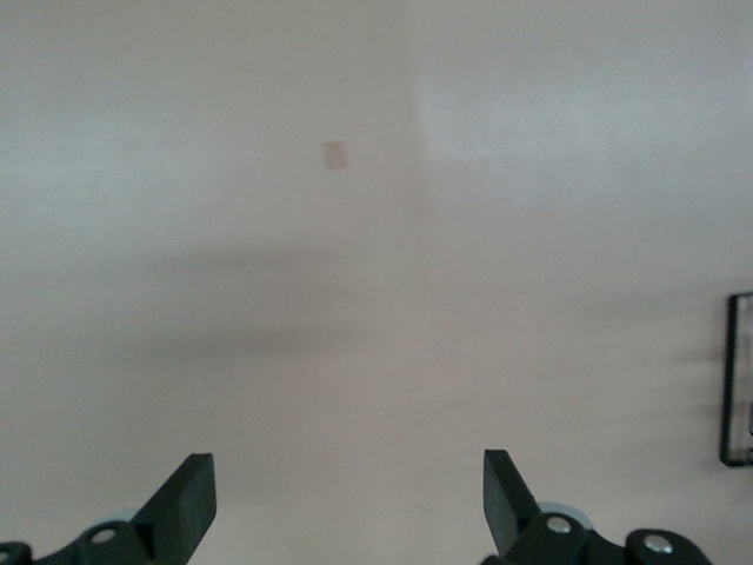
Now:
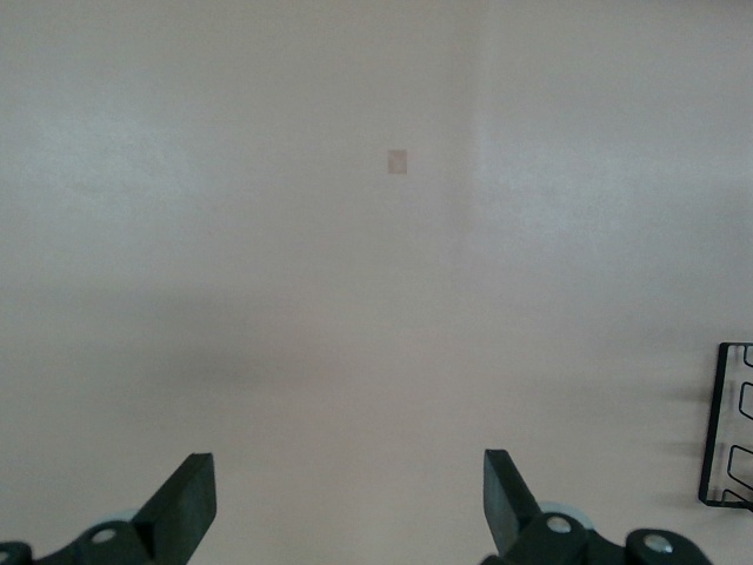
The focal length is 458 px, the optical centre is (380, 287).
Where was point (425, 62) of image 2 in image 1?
[345, 35]
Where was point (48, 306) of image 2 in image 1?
[13, 365]
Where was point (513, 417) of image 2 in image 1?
[507, 405]
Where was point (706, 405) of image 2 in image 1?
[719, 364]
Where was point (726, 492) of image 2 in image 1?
[749, 451]
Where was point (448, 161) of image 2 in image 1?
[391, 144]
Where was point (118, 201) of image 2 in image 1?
[53, 249]
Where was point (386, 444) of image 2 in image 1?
[378, 450]
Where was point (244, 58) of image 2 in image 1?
[145, 69]
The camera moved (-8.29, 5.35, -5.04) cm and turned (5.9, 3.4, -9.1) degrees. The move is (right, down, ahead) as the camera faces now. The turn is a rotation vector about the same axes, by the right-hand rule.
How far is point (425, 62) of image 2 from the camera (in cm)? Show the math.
Same point in image 1: (345, 35)
Lens distortion: small
With the camera's turn undone = (345, 35) rotated by (-5.9, -3.4, 9.1) degrees = (355, 88)
Disparity in x = 355 - 425 = -70 px
Pixels from centre = 355 - 380 = -25 px
Depth = (focal length * move right - pixels from centre * move ahead) / disparity = (458 * (-8.29) - (-25) * (-5.04)) / (-70) = (-3796.82 - 126) / (-70) = -3922.82 / (-70) = 56.0 cm
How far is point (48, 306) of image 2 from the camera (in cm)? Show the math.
Same point in image 1: (13, 365)
Lens distortion: small
With the camera's turn undone = (13, 365) rotated by (-5.9, -3.4, 9.1) degrees = (-53, 354)
Disparity in x = -53 - 48 = -101 px
Pixels from centre = -53 - 380 = -433 px
Depth = (focal length * move right - pixels from centre * move ahead) / disparity = (458 * (-8.29) - (-433) * (-5.04)) / (-101) = (-3796.82 - 2182.32) / (-101) = -5979.14 / (-101) = 59.2 cm
